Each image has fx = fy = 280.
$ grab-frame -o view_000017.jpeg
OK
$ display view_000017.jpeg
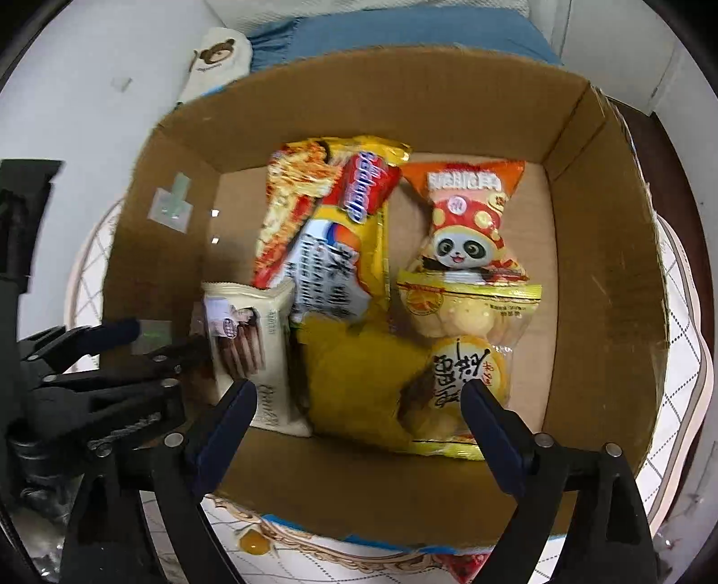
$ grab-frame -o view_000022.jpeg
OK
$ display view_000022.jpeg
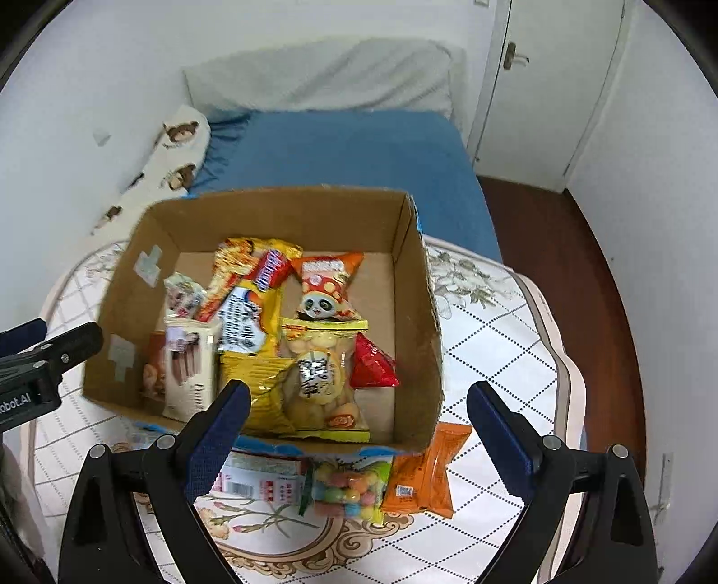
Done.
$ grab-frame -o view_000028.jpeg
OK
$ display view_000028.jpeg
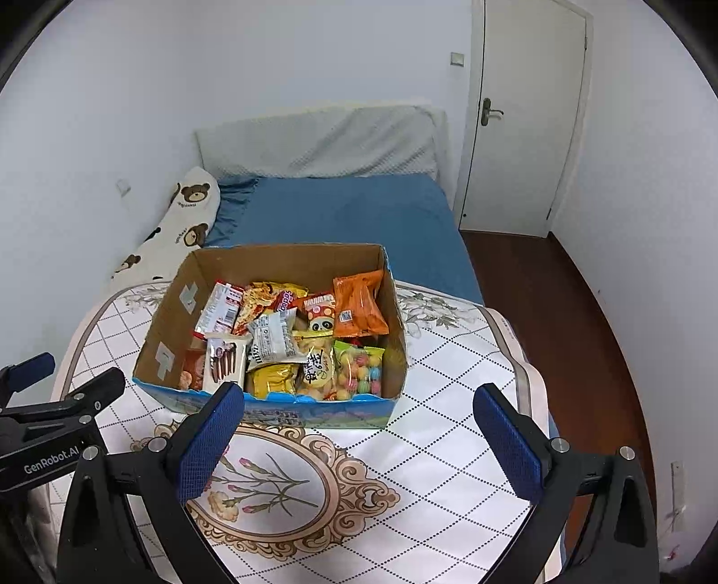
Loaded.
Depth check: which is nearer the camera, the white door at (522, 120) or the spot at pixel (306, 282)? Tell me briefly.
the spot at pixel (306, 282)
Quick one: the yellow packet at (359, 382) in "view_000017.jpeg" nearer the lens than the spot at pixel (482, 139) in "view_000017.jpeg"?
yes
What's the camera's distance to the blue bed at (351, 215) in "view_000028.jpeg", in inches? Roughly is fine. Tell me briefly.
51 inches or so.
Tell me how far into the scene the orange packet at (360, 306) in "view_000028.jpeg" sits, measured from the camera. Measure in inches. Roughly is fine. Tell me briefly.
About 15 inches.
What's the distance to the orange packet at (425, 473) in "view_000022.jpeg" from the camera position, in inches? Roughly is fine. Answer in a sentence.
I'd say 9 inches.
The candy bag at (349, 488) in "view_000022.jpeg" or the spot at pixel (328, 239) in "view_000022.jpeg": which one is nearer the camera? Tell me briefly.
the candy bag at (349, 488) in "view_000022.jpeg"
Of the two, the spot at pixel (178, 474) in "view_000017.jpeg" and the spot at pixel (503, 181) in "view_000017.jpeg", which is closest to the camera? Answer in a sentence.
The spot at pixel (178, 474) in "view_000017.jpeg" is closer.
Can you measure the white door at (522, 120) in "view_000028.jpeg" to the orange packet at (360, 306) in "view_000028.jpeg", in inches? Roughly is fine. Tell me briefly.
Close to 74 inches.
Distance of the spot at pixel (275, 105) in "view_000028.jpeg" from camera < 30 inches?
no
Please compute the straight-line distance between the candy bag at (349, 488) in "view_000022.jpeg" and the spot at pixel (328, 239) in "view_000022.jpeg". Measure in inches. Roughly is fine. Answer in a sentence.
It comes to 11 inches.
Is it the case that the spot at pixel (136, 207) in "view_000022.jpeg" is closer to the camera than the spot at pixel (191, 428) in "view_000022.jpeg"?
no
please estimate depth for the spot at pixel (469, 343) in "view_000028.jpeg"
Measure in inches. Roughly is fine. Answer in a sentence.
The spot at pixel (469, 343) in "view_000028.jpeg" sits about 16 inches away.
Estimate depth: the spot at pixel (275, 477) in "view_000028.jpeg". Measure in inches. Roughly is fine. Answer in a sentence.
It's 12 inches away.
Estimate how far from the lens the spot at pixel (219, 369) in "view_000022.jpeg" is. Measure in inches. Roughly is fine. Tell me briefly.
Depth: 10 inches.
